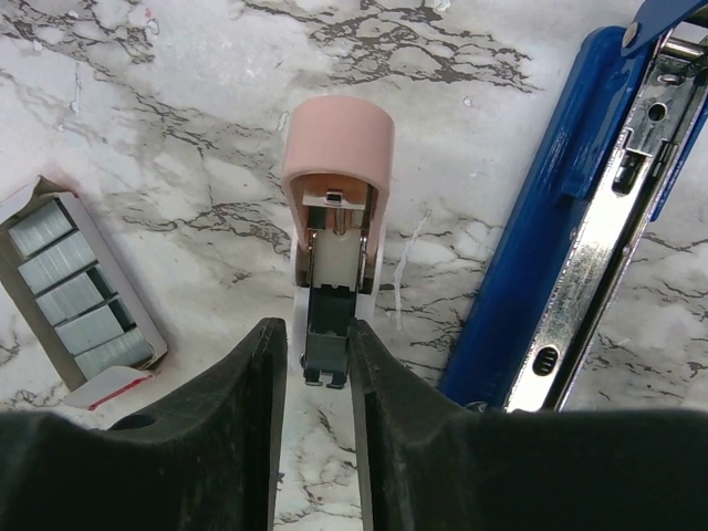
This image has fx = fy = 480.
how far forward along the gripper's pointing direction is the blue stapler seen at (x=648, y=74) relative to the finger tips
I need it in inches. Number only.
1.1
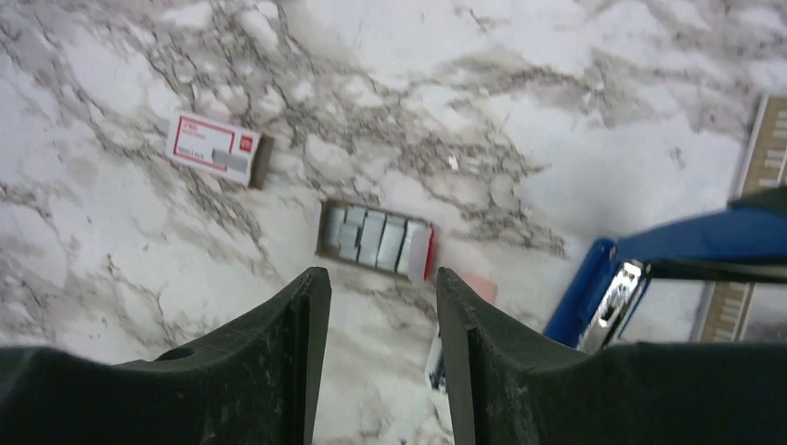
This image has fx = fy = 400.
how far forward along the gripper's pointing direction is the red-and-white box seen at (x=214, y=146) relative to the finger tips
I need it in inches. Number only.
5.2
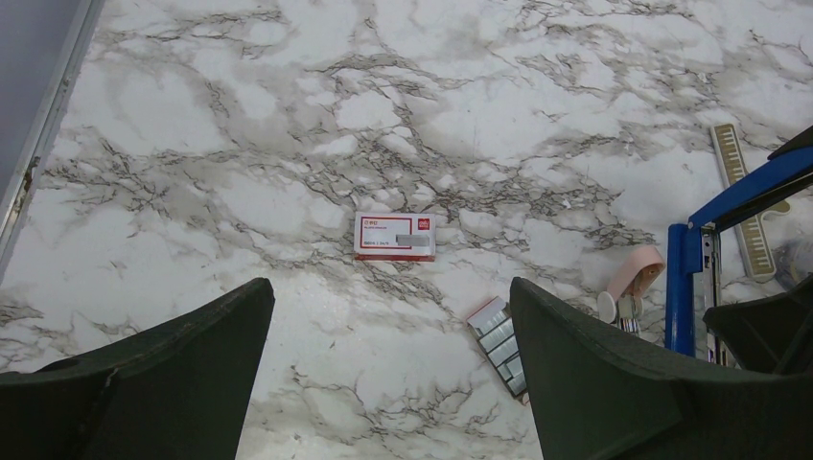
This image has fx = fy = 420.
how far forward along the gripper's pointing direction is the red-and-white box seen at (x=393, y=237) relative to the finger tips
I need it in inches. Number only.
5.5
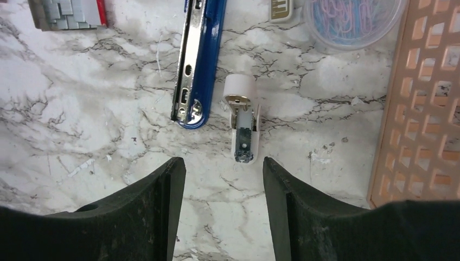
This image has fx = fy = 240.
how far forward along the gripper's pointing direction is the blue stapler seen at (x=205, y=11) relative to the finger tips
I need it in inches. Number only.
4.6
